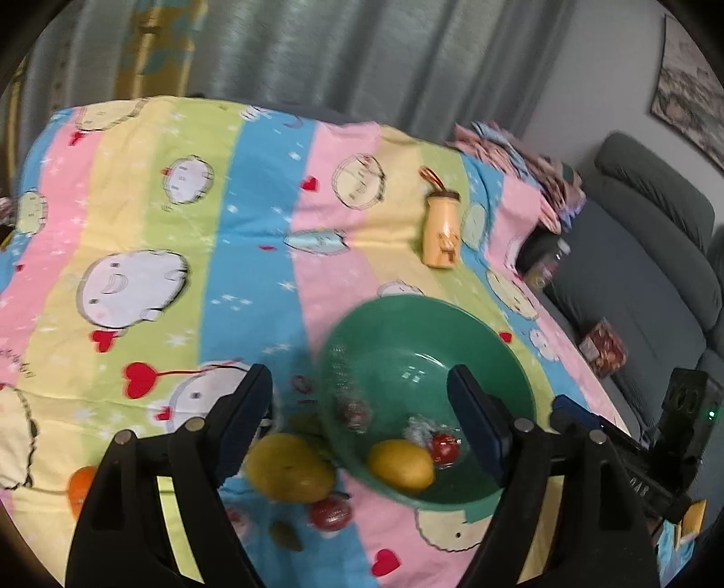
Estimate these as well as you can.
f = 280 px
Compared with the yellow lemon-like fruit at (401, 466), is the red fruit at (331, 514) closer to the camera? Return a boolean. True
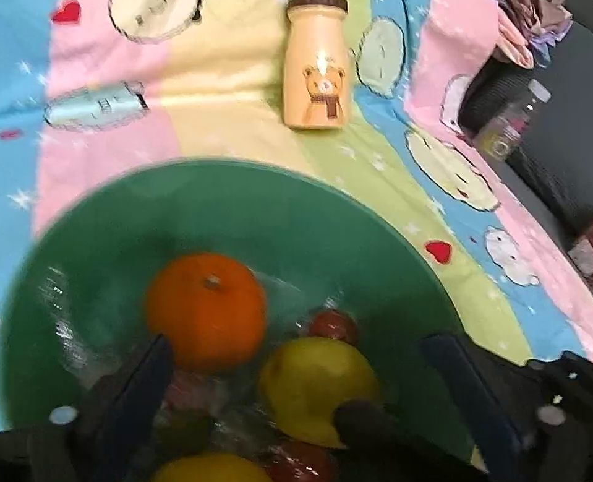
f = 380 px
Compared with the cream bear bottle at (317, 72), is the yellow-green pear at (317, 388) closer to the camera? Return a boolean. True
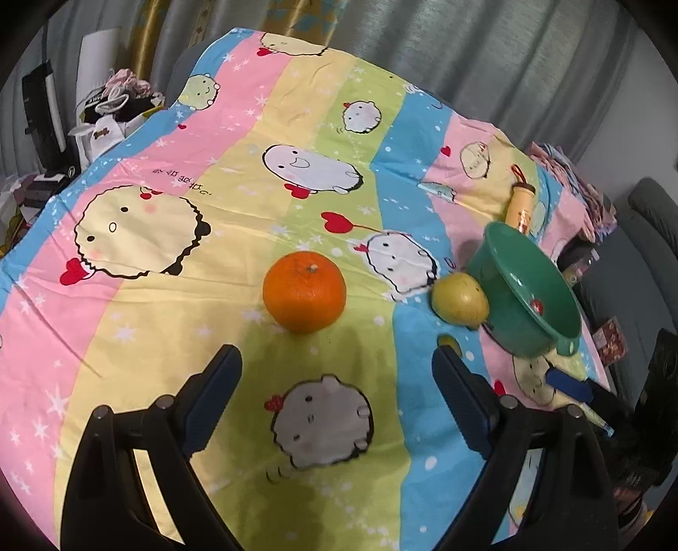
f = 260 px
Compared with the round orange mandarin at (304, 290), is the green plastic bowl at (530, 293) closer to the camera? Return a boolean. False
